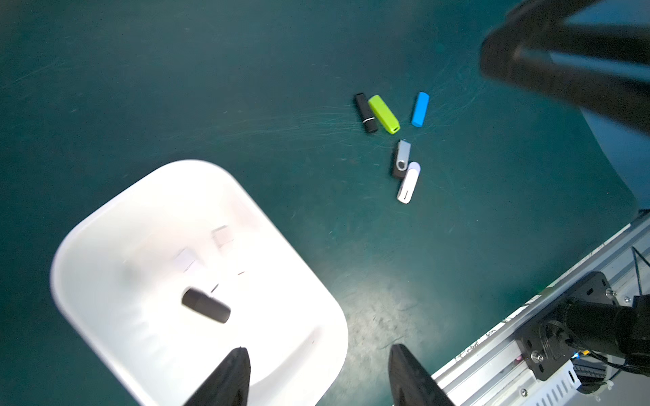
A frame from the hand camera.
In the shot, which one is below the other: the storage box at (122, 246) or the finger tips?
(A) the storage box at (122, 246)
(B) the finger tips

(B) the finger tips

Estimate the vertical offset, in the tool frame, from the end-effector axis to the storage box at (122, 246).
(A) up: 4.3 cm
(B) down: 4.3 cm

(B) down: 4.3 cm

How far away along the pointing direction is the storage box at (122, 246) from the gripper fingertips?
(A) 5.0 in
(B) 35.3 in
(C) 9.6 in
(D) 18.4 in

(A) 5.0 in

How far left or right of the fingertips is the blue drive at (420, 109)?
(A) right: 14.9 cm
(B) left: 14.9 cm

(A) right: 14.9 cm

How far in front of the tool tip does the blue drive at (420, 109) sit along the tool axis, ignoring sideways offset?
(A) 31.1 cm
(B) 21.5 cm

(A) 31.1 cm

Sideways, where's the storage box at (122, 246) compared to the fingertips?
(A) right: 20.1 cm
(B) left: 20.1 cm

(B) left: 20.1 cm

